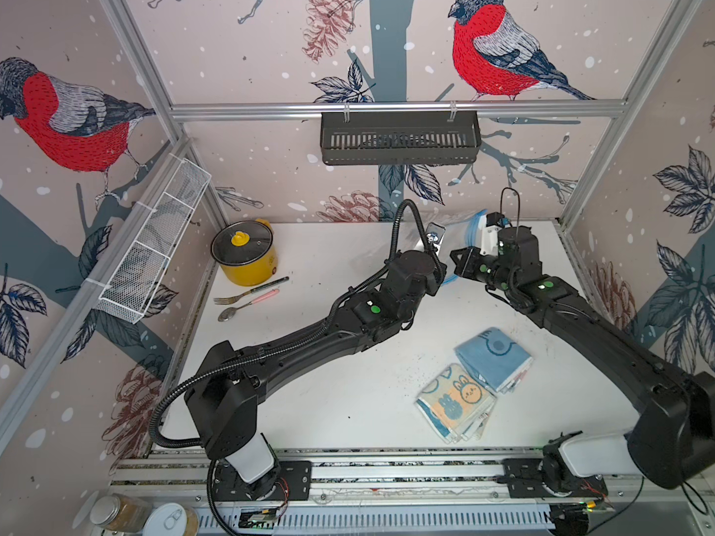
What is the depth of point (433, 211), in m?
1.239
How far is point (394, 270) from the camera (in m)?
0.559
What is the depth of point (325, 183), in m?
1.157
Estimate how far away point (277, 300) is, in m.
1.045
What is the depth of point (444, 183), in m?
1.165
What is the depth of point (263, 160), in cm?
108.8
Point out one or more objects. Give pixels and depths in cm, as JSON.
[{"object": "blue folded towel", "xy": [494, 357], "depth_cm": 90.4}, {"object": "green handled fork", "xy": [219, 301], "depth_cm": 102.9}, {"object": "yellow electric pot", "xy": [244, 250], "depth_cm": 109.0}, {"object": "glass lid yellow knob", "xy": [243, 242], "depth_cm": 99.6}, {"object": "pink handled spoon", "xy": [229, 312], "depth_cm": 101.5}, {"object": "black hanging wire basket", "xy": [345, 141], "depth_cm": 94.8}]
